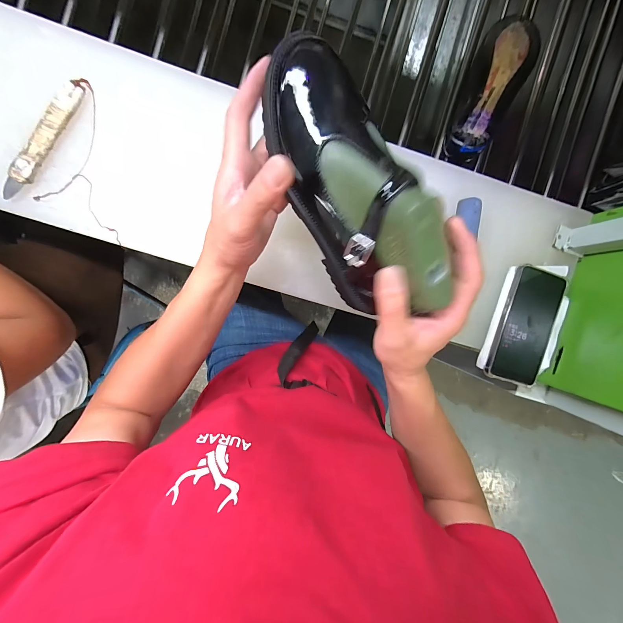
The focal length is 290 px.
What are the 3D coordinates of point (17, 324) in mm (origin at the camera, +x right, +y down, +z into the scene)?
(-332, 15, 324)

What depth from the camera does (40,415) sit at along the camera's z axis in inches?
18.30

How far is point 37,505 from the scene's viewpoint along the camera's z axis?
0.204 m

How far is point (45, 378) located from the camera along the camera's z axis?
0.460 meters

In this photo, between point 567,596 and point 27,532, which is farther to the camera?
point 567,596

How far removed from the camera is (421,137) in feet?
2.235

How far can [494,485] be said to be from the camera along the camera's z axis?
120.9cm

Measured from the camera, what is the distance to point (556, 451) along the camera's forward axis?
1.259 meters

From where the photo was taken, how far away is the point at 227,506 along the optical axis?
0.663 feet

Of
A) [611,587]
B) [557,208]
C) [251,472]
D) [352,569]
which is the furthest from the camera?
[611,587]

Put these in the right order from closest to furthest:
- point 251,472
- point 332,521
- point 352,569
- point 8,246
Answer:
point 352,569 → point 332,521 → point 251,472 → point 8,246

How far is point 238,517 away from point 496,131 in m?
0.896

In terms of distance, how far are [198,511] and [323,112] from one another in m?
0.309

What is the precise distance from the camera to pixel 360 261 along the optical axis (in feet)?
0.805

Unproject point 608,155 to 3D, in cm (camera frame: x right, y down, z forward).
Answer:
(47.9, -25.2, 46.4)

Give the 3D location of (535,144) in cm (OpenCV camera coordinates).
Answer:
(50.7, -37.9, 65.2)

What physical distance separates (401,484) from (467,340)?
0.840 feet

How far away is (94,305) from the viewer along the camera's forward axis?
0.534 metres

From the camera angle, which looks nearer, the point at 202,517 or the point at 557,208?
the point at 202,517

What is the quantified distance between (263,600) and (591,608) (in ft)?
6.960

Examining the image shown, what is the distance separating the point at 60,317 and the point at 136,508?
0.314 meters

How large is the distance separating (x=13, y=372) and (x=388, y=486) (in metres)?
0.414

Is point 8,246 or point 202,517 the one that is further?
point 8,246
